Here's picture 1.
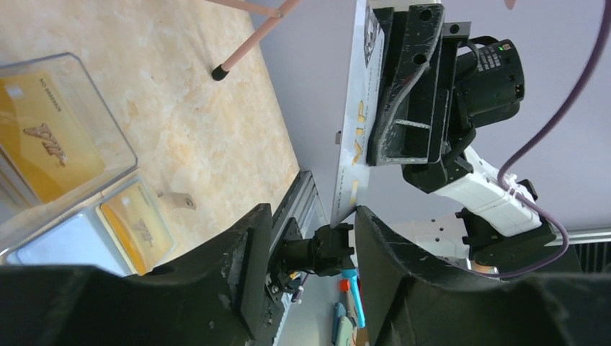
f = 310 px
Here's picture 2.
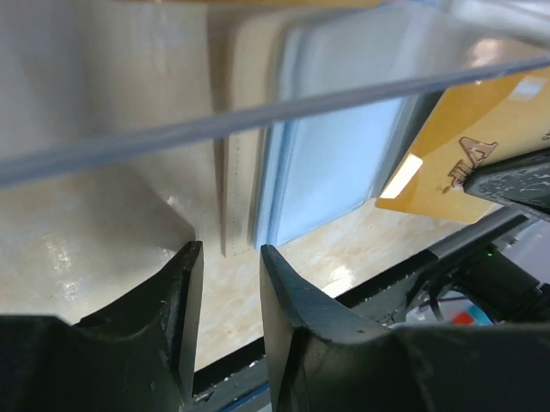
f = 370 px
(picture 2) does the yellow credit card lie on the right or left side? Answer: right
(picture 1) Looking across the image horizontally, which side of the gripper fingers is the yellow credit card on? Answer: left
